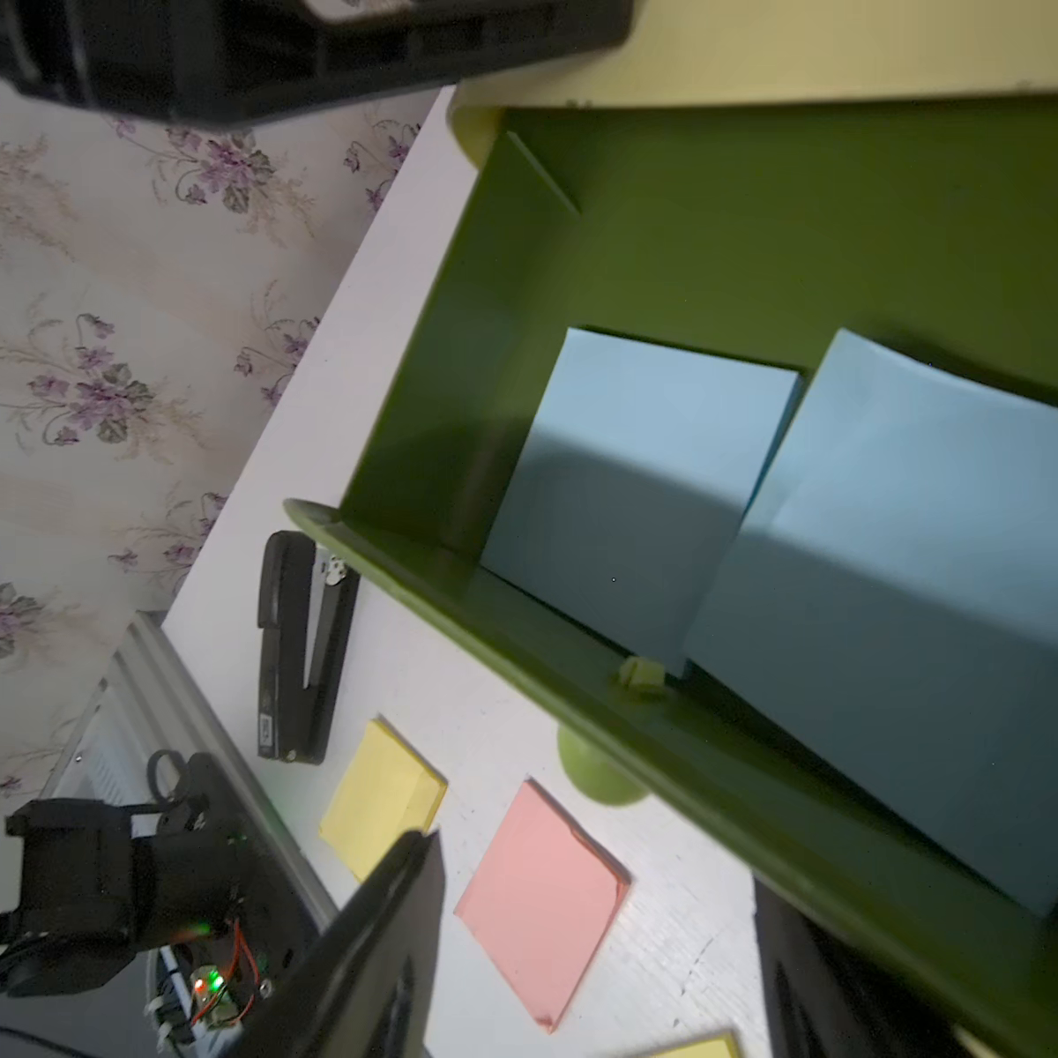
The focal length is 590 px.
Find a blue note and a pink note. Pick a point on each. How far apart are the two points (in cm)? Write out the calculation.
Blue note: at (659, 424), depth ≈ 15.6 cm
Pink note: at (547, 890), depth ≈ 30.2 cm
Offset in the image plane ≈ 20.2 cm
Depth offset = 30.2 − 15.6 = 14.6 cm
Total distance = √(offset in the image plane² + depth offset²) = √(20.2² + 14.6²) = 24.9 cm
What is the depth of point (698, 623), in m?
0.141
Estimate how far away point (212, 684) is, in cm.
50.3
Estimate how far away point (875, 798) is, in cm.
11.7
